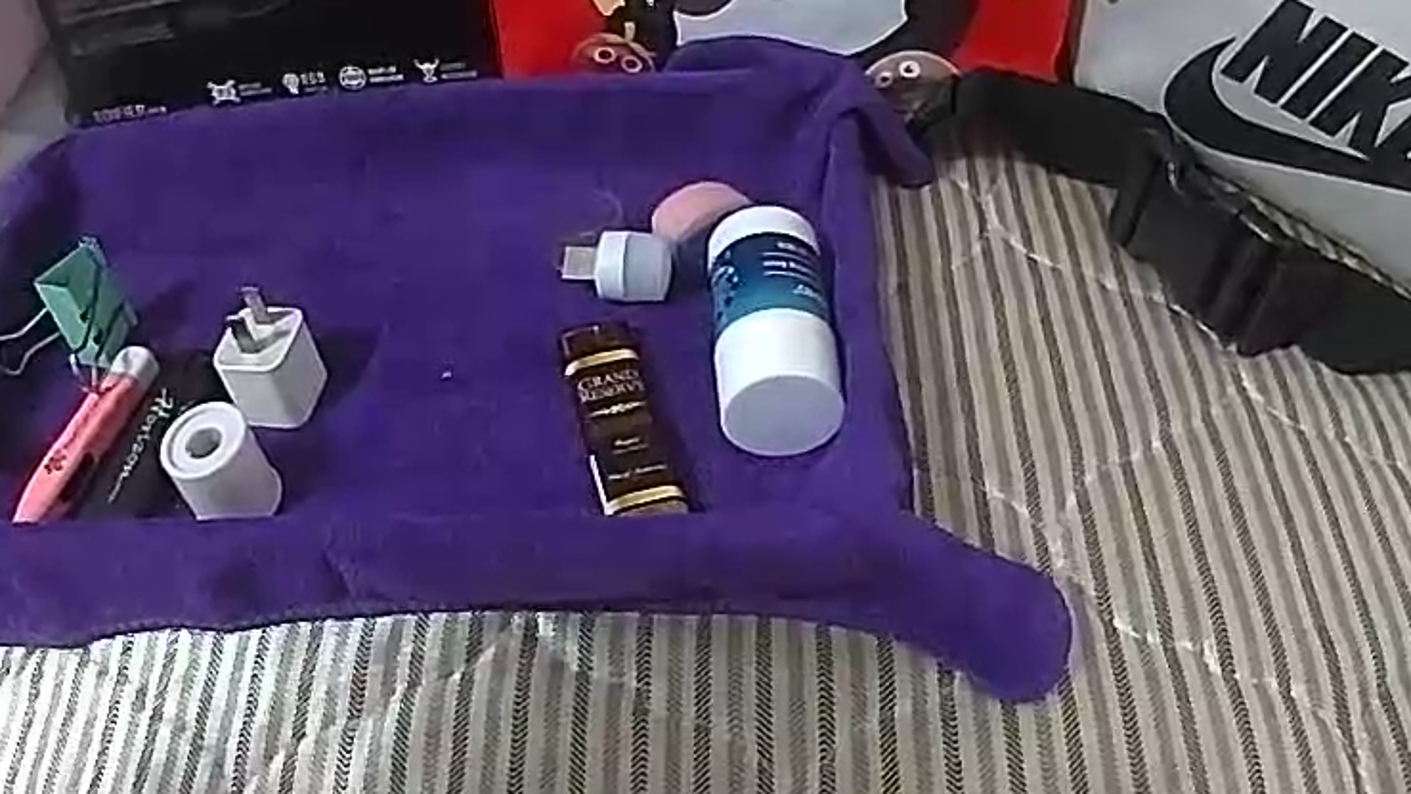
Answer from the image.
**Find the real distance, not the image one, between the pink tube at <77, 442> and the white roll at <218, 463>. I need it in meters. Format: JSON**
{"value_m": 0.078}

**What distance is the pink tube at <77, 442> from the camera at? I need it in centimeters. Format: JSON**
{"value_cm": 33.5}

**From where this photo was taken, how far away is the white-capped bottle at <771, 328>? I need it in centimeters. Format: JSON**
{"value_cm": 33.1}

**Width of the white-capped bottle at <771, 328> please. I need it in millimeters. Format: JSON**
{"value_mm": 34}

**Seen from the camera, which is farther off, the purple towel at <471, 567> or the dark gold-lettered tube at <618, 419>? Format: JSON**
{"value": "dark gold-lettered tube"}

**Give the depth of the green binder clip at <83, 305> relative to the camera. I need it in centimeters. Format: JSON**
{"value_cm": 35.0}

